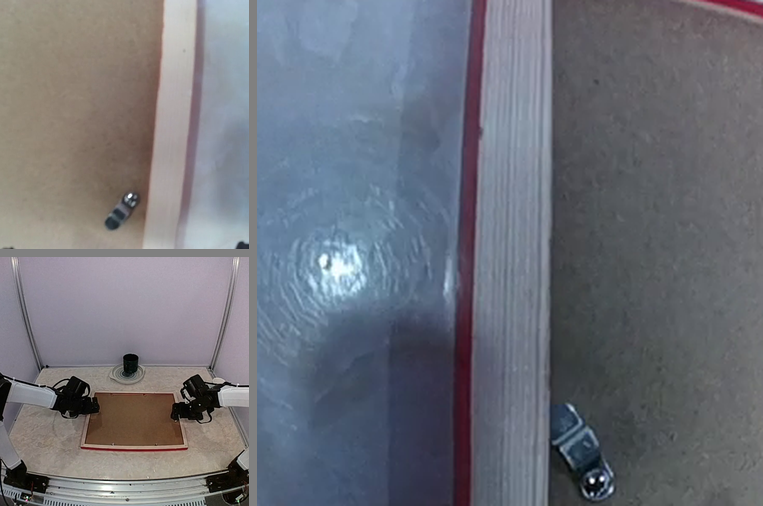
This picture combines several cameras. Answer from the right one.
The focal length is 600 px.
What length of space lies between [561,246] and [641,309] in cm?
2.2

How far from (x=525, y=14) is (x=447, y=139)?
1.30 inches

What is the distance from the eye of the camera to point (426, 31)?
13.6 cm

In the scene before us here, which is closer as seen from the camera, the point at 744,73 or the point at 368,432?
the point at 368,432

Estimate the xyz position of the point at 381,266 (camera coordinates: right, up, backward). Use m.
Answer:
(-0.027, -0.003, -0.125)

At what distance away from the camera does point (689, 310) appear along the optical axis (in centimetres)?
12.9

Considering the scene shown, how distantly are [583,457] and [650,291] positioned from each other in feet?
0.126

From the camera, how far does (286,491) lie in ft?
0.371

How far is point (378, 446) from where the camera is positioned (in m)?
0.119

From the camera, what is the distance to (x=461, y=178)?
0.433 ft

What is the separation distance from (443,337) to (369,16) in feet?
0.254

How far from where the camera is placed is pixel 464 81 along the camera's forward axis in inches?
5.36

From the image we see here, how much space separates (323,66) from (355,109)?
0.044ft

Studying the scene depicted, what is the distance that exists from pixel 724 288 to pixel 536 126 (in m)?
0.057

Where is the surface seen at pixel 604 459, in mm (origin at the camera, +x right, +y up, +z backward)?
(20, -43, -119)

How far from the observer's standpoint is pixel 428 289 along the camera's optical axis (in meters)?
0.127

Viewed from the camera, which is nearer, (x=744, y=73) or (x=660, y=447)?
(x=660, y=447)

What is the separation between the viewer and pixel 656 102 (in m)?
0.135

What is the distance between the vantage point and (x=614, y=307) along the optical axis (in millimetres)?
125

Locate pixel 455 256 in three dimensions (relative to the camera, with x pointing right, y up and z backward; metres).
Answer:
(-0.012, -0.001, -0.129)
